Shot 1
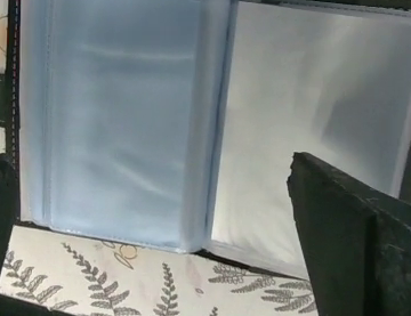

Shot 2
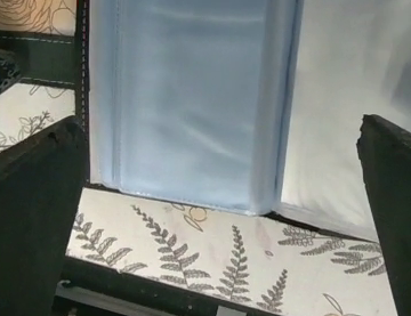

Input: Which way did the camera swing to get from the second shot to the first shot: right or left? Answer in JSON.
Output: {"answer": "right"}
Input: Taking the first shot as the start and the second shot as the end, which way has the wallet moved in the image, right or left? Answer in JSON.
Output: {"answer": "right"}
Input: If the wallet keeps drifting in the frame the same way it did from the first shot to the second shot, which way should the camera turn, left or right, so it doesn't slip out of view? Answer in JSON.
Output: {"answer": "right"}
